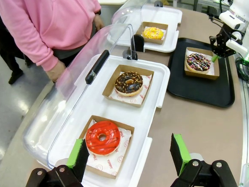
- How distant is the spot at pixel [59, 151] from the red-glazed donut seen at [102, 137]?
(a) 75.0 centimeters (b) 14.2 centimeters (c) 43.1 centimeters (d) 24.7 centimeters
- b
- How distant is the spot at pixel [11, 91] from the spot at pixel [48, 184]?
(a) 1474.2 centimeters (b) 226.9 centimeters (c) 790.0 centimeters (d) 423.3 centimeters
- b
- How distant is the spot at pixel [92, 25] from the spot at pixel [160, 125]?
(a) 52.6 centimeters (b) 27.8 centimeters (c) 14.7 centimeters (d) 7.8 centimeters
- a
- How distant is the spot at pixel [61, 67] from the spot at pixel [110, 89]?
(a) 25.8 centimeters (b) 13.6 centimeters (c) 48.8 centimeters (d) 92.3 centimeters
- a
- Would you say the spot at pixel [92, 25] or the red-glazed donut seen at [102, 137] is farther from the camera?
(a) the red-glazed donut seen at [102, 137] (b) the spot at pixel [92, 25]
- b
